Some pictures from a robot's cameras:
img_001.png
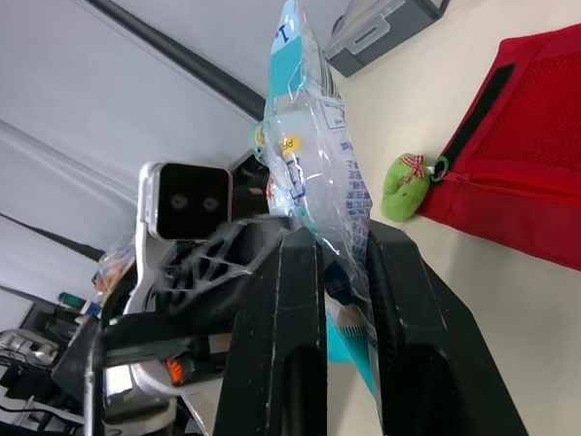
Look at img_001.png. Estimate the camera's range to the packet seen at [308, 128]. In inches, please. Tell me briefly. Somewhere near 3.5 inches.
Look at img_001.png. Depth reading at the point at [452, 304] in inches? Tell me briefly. It's about 2.5 inches away.
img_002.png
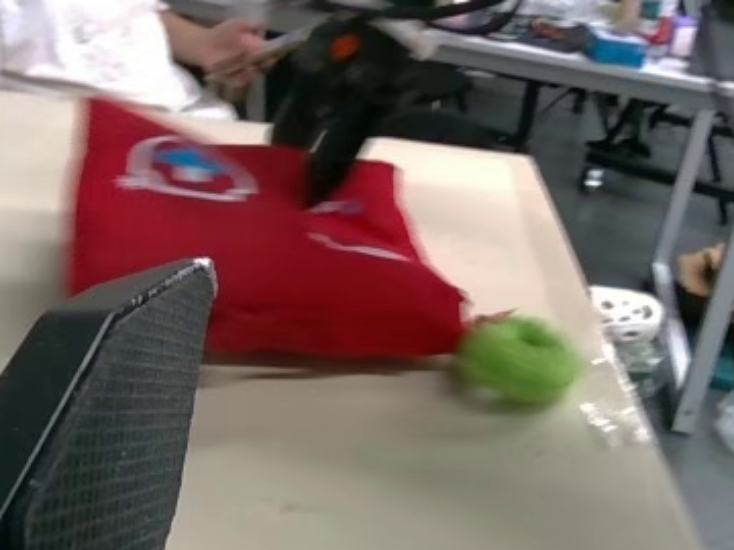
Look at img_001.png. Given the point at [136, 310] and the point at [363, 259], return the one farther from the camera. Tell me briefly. The point at [136, 310] is the more distant one.
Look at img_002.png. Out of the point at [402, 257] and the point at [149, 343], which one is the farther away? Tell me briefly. The point at [402, 257] is the farther one.
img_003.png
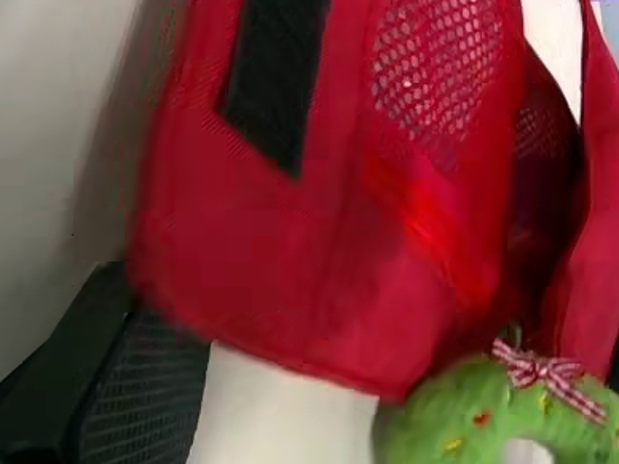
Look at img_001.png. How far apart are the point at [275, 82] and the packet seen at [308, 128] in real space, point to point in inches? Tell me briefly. Best guess: 0.8 inches.
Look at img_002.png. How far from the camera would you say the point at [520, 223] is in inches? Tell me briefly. It's 21.6 inches away.
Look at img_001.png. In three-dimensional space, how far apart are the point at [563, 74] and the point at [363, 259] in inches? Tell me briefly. The distance is about 11.3 inches.
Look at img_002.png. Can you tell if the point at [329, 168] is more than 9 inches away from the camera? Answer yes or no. Yes
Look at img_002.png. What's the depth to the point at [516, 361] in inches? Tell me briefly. Around 14.4 inches.
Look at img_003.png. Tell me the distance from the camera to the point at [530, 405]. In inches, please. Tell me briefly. Close to 5.7 inches.
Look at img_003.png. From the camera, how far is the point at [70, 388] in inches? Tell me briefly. Estimated at 2.6 inches.
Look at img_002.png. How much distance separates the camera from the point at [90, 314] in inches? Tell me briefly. Estimated at 3.0 inches.
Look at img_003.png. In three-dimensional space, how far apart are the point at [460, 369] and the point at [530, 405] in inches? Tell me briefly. About 0.7 inches, straight-line.
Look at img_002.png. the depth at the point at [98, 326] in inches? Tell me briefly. It's 3.0 inches away.
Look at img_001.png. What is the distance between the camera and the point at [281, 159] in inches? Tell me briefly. 3.8 inches from the camera.
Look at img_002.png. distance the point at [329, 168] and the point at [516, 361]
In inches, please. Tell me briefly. It's about 5.7 inches.
